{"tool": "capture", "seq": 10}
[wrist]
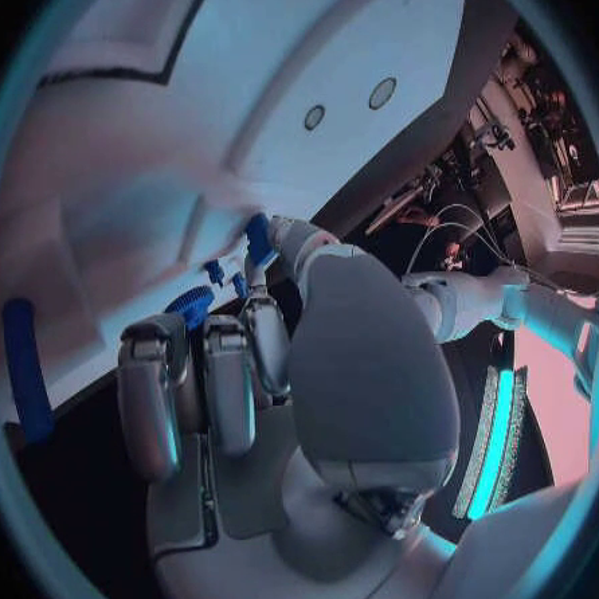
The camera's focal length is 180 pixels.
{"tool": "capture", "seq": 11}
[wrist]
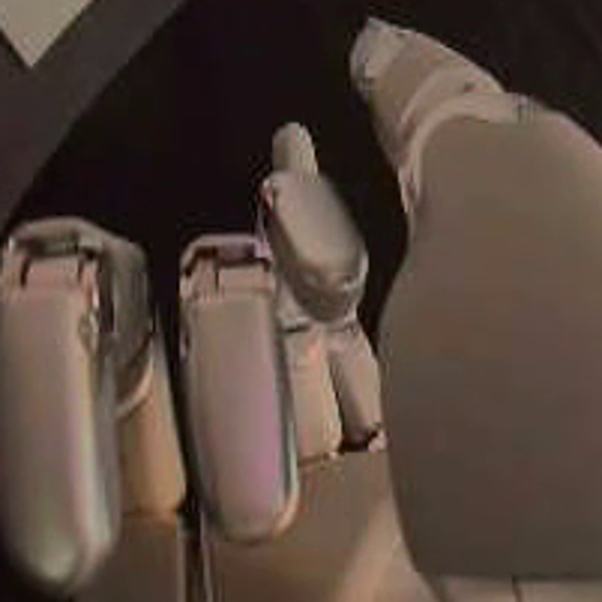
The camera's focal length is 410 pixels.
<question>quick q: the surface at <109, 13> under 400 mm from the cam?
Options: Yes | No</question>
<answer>Yes</answer>
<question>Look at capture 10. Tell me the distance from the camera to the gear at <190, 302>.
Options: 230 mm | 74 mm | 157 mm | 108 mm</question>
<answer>157 mm</answer>
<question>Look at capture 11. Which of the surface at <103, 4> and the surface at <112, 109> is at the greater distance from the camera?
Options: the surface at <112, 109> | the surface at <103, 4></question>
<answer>the surface at <112, 109></answer>
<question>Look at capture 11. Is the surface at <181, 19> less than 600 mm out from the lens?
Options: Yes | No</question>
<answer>Yes</answer>
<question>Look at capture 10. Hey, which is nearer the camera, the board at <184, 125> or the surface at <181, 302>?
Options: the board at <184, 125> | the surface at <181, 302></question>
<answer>the board at <184, 125></answer>
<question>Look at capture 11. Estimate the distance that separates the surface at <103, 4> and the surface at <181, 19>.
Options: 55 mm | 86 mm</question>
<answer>86 mm</answer>
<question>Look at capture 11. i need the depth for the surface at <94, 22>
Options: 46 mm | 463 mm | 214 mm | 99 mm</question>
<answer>214 mm</answer>
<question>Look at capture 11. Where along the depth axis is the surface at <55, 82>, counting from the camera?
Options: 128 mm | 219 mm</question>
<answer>219 mm</answer>
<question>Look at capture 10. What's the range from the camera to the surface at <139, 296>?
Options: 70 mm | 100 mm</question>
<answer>100 mm</answer>
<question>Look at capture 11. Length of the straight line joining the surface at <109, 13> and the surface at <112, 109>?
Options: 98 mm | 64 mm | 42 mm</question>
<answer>64 mm</answer>
